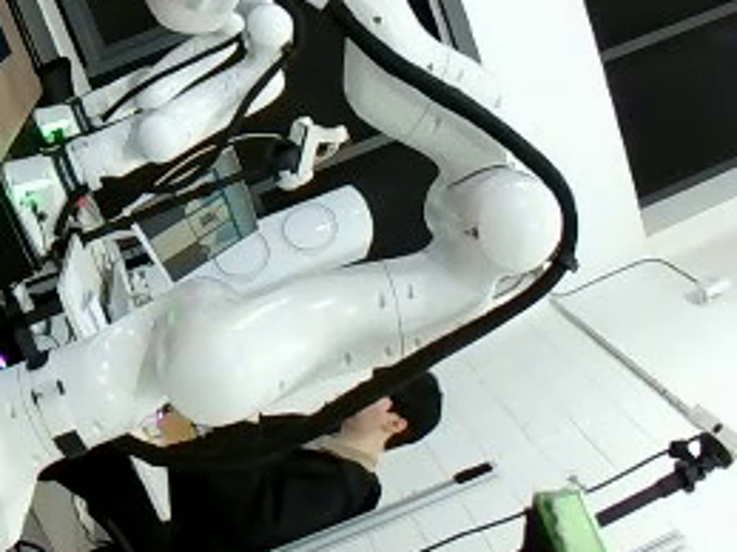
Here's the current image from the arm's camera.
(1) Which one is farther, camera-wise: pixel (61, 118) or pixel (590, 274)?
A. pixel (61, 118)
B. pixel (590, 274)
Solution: B
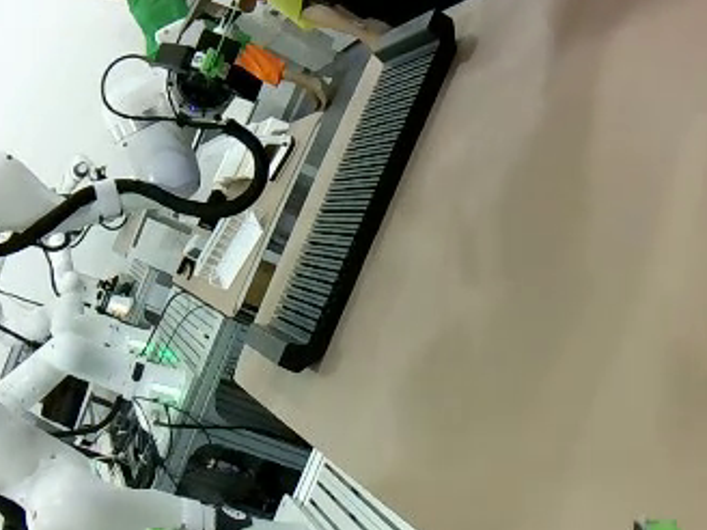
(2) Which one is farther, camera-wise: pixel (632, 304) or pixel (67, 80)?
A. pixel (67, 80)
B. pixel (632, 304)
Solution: A
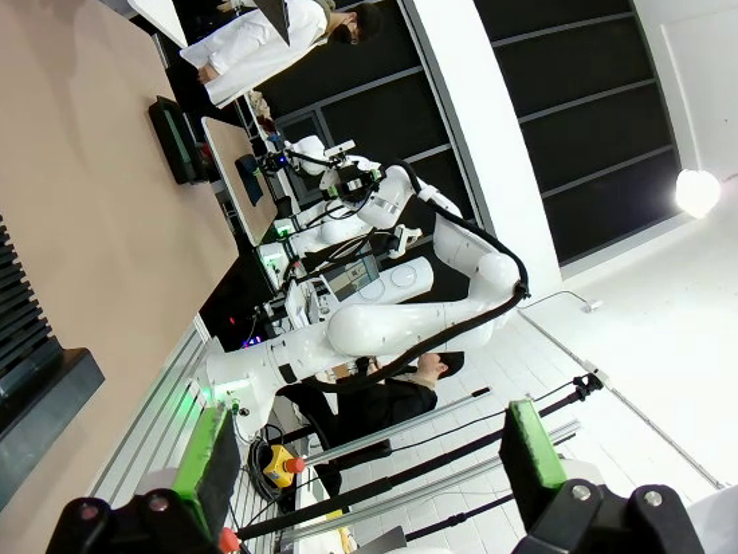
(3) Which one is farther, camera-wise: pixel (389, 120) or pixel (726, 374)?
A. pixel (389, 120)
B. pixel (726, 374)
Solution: A
